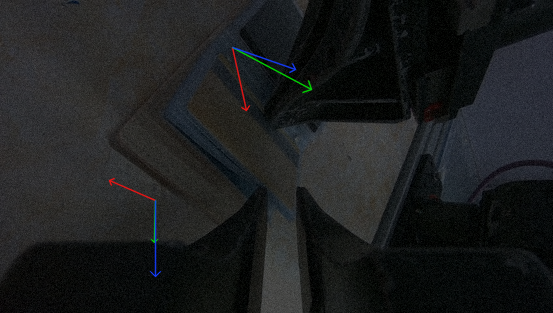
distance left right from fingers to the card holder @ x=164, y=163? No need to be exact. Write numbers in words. two inches to the left
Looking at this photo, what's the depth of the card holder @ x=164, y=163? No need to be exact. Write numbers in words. five inches
